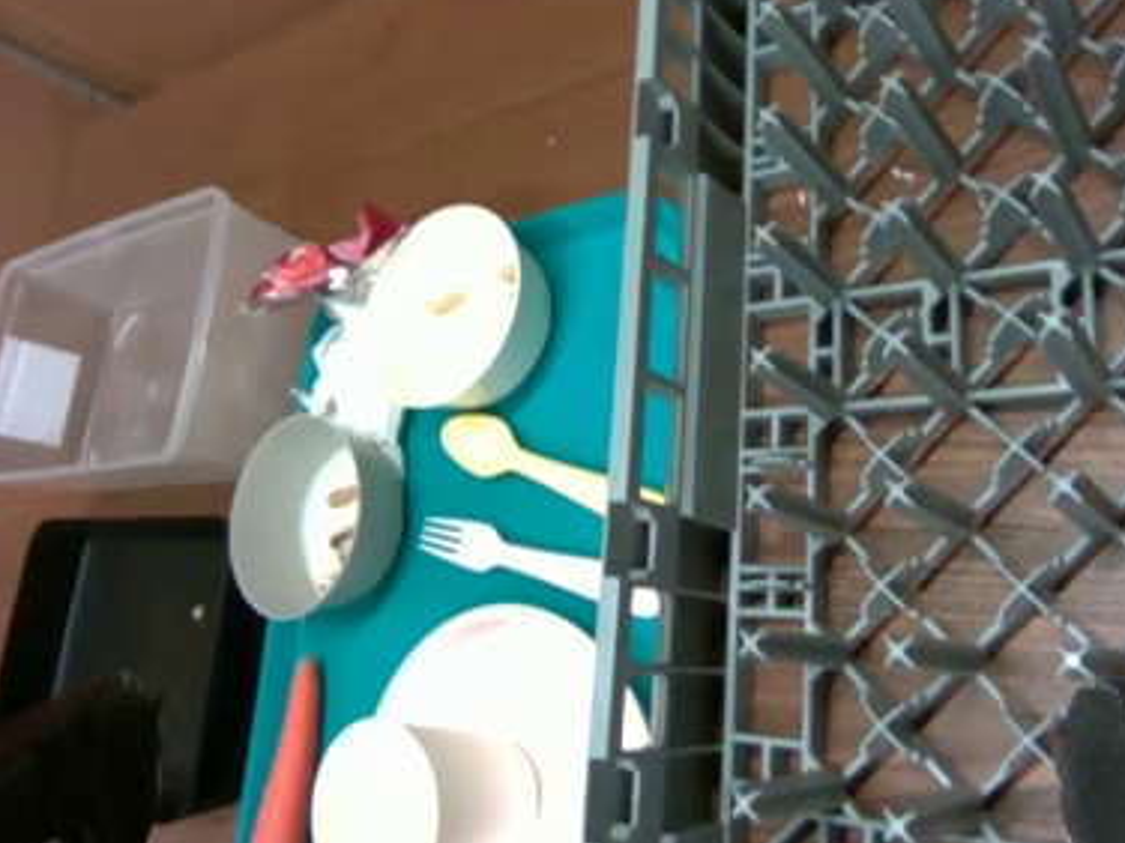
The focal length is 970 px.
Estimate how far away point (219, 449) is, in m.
0.603
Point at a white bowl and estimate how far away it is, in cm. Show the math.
Position in the image: (312, 461)
Opposite edges: (315, 417), (315, 608)
Apparent span = 608 - 417 = 191 px
Actual span ≈ 11.7 cm
Distance = focal length * actual span / apparent span = 970 * 11.7 / 191 = 59.4 cm
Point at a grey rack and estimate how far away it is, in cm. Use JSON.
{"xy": [1105, 186], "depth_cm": 39.3}
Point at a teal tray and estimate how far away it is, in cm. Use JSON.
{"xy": [360, 635], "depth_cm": 57.4}
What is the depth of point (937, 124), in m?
0.416
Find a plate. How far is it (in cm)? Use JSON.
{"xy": [492, 677], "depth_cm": 49.8}
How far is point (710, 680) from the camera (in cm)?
41.3
